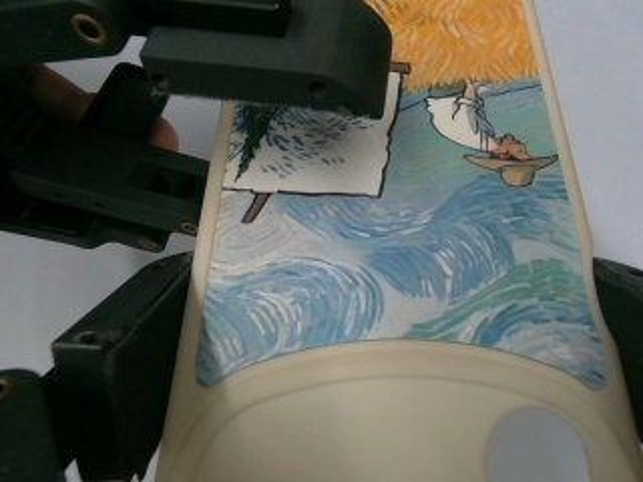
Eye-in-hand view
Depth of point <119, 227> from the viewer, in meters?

0.130 m

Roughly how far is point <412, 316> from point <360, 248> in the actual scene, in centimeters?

1.5 cm

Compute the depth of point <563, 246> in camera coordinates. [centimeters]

7.4 cm

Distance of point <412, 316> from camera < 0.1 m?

yes

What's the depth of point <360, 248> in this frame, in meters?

0.075 m

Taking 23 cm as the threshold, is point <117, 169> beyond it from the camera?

no

